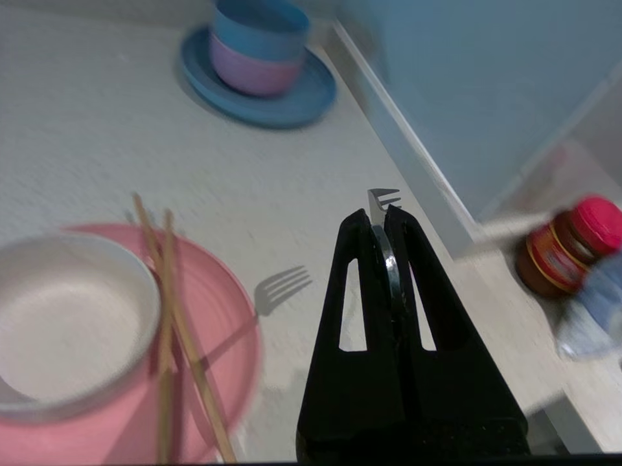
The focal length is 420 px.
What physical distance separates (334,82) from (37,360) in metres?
0.48

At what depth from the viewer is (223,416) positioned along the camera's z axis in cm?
28.4

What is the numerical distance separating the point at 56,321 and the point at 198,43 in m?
0.40

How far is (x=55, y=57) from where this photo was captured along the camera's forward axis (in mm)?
505

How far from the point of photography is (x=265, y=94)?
54.2 centimetres

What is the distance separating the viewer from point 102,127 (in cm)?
45.5

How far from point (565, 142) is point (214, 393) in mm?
356

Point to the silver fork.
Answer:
[380, 202]

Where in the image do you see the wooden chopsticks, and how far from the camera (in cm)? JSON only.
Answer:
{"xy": [170, 305], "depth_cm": 31.6}

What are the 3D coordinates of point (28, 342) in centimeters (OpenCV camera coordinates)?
(-18.7, 7.3, 29.4)

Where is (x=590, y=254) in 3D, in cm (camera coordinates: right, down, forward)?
(28.1, 2.2, 39.7)

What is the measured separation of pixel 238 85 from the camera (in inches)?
20.70

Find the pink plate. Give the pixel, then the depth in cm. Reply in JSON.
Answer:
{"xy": [226, 323], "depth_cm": 32.7}

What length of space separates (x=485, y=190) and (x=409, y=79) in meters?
0.19

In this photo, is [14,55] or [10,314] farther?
[14,55]

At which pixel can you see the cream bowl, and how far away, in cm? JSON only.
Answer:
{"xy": [46, 323], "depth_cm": 30.4}

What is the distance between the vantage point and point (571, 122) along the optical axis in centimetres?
34.0

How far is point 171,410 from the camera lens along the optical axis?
0.28 metres

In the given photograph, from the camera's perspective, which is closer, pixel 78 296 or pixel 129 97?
pixel 78 296

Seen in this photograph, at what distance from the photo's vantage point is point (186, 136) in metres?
0.48

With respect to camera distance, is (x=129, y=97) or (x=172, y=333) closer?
(x=172, y=333)
